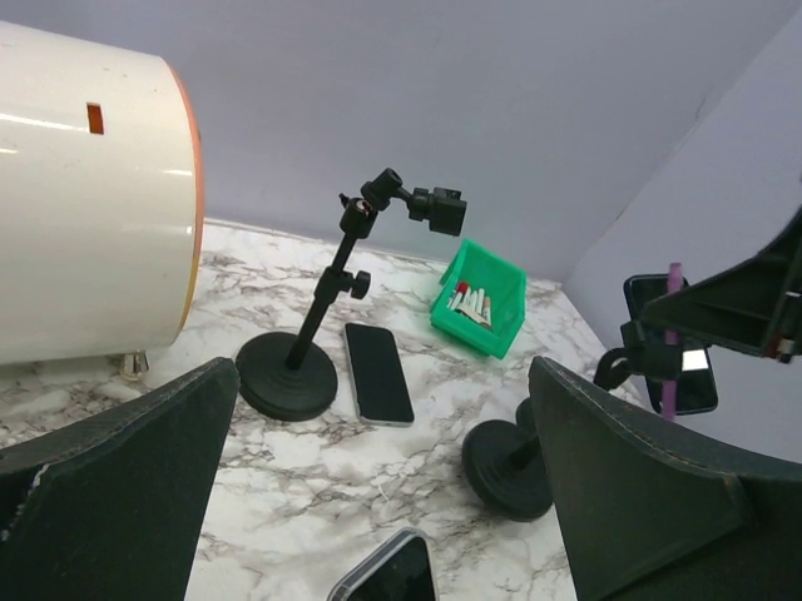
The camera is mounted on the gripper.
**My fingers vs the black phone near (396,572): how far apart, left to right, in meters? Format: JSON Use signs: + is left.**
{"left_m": -0.002}

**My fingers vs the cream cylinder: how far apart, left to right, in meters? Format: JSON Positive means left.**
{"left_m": 0.178}

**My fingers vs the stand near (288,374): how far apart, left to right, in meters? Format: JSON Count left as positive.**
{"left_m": 0.115}

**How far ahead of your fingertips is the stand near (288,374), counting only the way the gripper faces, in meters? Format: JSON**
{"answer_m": 0.194}

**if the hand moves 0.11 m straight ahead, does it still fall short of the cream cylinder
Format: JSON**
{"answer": true}

